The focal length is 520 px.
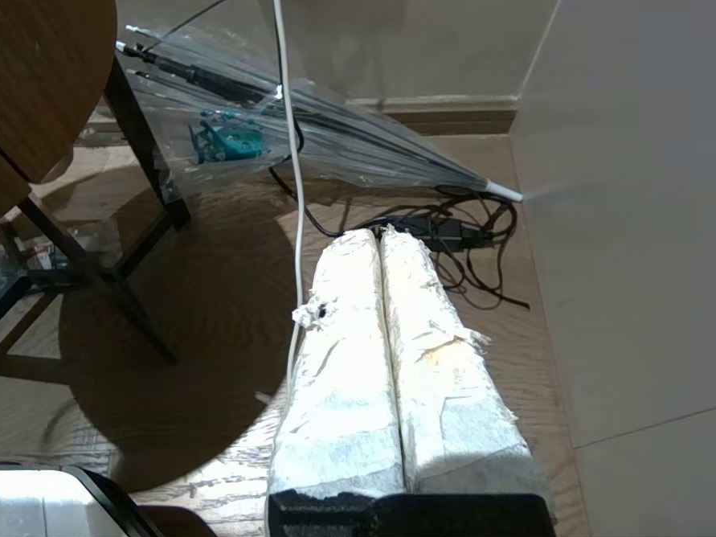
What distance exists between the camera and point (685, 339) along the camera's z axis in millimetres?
439

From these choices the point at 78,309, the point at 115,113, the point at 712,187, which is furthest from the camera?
the point at 78,309

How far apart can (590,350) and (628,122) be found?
25.1 cm

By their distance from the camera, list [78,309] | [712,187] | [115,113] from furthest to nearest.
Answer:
[78,309]
[115,113]
[712,187]

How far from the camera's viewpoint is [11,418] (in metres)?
0.659

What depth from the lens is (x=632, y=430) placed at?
1.705 feet

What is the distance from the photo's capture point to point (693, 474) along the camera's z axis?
17.11 inches

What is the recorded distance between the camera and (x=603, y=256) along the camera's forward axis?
0.569 meters

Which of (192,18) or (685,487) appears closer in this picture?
(685,487)

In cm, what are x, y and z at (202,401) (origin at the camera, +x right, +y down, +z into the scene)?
(-20.8, 17.7, 67.4)

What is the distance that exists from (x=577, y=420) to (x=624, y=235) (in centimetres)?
24.7

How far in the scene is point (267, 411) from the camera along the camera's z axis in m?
0.672

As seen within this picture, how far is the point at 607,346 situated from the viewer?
56.5cm

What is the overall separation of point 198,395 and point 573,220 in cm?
52.5

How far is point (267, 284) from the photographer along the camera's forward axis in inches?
29.41

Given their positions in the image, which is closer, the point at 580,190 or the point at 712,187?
the point at 712,187

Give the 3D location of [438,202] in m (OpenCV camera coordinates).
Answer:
(0.120, -0.099, 0.800)

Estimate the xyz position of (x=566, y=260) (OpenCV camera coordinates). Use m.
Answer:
(0.257, -0.010, 0.657)

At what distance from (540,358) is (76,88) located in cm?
62.1

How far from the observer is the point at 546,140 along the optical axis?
2.325ft

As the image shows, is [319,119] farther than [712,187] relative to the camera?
Yes

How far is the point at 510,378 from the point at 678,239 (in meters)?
0.312

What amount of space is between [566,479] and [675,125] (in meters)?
0.432
